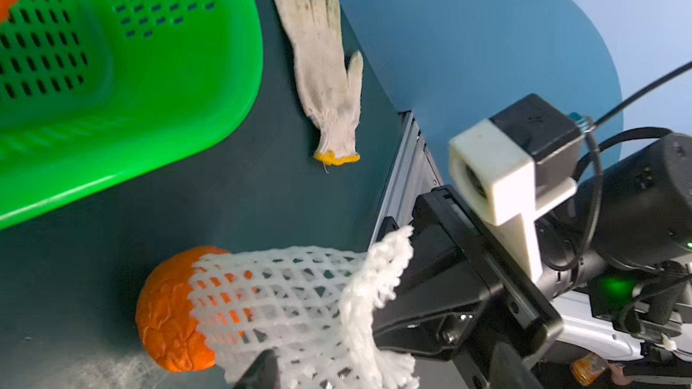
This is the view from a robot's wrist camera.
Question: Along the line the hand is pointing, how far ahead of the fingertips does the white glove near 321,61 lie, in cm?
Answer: The white glove near 321,61: 33.7 cm.

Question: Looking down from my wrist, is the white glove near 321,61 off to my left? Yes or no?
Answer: yes

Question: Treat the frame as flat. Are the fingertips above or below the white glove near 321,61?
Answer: The fingertips appear below the white glove near 321,61 in the frame.

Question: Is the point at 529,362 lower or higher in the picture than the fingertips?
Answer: In the picture, the point at 529,362 appears lower than the fingertips.

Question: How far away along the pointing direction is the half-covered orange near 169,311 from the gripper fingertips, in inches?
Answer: About 2.9 in.

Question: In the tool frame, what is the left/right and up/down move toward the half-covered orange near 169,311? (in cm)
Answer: The gripper should go 11.8 cm to the left and 7.6 cm down.

